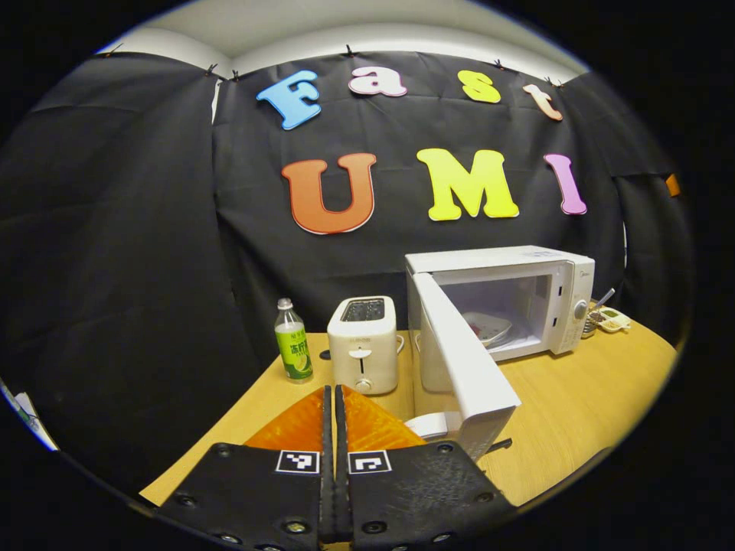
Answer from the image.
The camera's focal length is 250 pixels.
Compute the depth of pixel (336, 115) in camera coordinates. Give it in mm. roughly 679 millimeters
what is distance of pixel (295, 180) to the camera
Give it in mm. roughly 706 millimeters
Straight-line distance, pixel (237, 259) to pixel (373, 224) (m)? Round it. roughly 0.46 meters
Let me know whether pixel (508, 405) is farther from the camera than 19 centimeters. no
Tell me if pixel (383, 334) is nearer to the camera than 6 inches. no
